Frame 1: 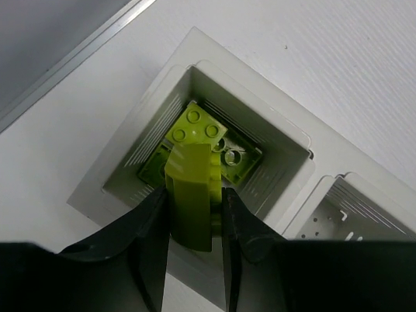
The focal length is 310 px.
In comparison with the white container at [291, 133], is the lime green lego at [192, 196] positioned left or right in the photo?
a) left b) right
a
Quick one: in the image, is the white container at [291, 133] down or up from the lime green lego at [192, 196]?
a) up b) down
a
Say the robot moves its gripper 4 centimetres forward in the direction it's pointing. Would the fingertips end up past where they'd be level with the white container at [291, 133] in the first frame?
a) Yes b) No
a
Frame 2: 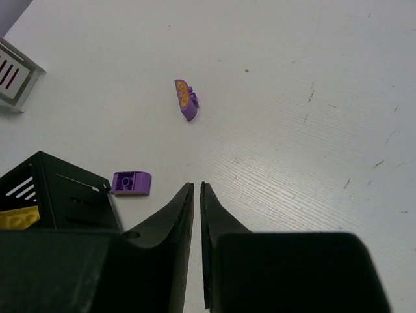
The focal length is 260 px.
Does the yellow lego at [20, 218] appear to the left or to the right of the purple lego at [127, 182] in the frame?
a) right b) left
b
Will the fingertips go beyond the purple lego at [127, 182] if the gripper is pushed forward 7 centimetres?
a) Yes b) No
b
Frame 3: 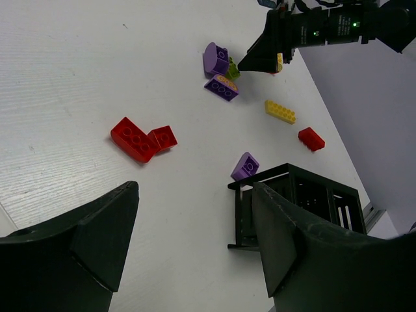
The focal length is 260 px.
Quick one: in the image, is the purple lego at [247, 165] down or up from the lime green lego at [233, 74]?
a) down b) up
a
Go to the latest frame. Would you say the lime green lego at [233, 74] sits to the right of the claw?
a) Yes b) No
a
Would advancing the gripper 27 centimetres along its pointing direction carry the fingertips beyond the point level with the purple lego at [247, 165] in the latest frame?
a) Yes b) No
a
